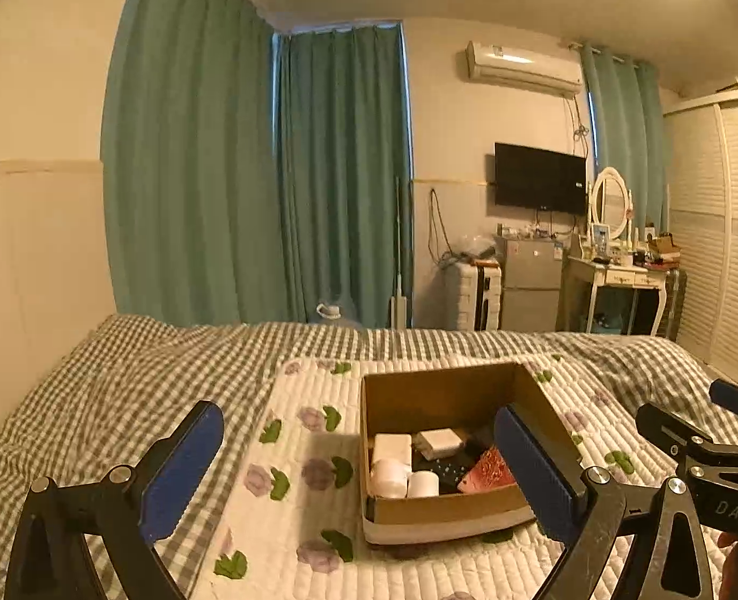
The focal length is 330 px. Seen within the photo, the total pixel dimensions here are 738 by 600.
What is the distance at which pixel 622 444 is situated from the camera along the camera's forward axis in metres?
0.318

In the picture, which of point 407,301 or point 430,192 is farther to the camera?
point 407,301

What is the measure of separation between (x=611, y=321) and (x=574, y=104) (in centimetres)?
166.3

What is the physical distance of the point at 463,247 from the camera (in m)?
2.030

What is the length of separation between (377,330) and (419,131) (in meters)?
1.863

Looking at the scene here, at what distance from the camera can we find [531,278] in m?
1.834

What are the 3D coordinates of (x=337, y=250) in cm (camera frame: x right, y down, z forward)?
(-22.8, -35.2, 235.1)

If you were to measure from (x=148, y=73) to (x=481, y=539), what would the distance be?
58.02 inches

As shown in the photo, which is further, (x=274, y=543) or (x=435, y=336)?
(x=435, y=336)

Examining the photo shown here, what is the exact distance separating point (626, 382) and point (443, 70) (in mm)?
2359

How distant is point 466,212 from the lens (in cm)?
214.9

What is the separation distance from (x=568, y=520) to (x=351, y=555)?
0.299 m

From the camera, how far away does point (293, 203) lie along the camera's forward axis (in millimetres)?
2253

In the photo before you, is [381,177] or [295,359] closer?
[295,359]

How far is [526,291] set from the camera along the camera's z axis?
1.853m

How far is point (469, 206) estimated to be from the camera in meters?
2.136

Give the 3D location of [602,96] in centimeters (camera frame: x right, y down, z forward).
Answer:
(182.7, -159.2, 171.8)

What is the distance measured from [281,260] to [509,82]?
2.148m

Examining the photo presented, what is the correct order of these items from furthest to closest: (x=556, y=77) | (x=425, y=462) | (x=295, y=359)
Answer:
1. (x=556, y=77)
2. (x=295, y=359)
3. (x=425, y=462)

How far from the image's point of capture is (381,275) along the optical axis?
7.717 ft

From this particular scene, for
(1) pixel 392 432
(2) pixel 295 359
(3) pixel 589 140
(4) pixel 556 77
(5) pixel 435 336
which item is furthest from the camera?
(3) pixel 589 140

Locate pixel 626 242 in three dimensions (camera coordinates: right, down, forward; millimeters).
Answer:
(1940, -445, 1905)

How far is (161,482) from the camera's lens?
6.1cm
